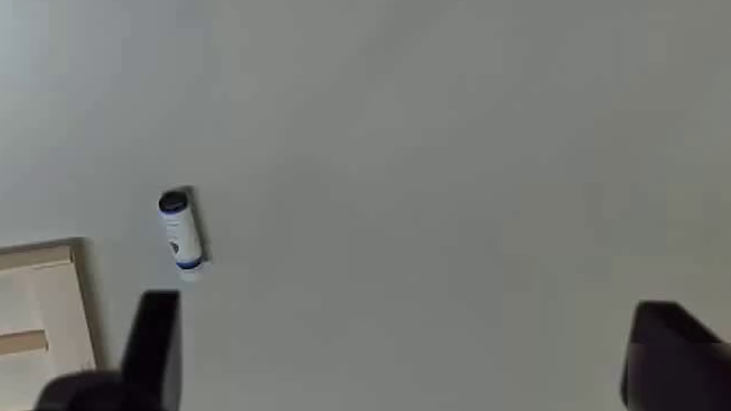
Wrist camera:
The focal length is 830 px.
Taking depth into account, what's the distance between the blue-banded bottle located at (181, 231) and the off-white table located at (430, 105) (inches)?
About 9.1 inches.
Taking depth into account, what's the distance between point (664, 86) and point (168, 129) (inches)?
About 17.1 inches.
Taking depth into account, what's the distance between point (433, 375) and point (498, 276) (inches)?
About 5.2 inches.
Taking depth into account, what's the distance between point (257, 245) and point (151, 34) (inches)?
About 8.4 inches.
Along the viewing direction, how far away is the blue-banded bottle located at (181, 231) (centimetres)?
About 66.6 centimetres.
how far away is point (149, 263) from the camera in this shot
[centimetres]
About 69.6 centimetres.
